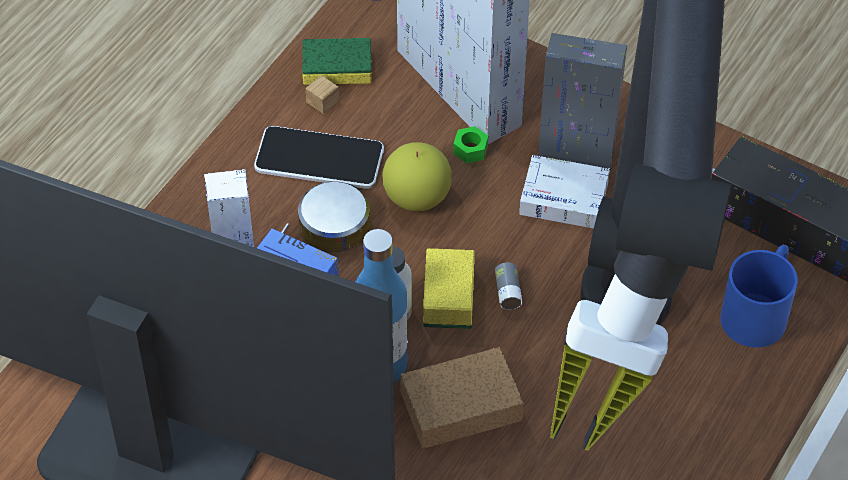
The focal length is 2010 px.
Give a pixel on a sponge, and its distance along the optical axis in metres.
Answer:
(337, 60), 2.537 metres

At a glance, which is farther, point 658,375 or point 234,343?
point 658,375

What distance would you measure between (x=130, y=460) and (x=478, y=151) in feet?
1.905

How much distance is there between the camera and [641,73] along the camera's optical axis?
2087mm

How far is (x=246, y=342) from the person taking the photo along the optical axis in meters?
1.961

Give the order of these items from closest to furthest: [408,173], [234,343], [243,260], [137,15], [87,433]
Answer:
[243,260], [234,343], [87,433], [408,173], [137,15]

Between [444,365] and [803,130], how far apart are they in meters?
1.336

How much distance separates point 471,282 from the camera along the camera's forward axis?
2312 mm

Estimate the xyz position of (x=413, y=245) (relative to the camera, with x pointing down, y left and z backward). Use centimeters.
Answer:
(0.7, 1.2, -239.4)

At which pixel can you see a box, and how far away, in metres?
(581, 100), 2.371 metres

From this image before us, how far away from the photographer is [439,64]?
98.12 inches

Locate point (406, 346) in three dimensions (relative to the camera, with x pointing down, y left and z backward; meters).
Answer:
(0.119, 0.020, -2.253)

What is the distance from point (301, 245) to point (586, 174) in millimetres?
415

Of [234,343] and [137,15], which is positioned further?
[137,15]

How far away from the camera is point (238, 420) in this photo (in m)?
2.090

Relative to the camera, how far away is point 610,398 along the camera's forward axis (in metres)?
1.897

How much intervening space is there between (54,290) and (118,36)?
153.8 centimetres

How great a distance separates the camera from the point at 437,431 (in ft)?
7.230

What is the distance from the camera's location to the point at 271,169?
2.453 metres
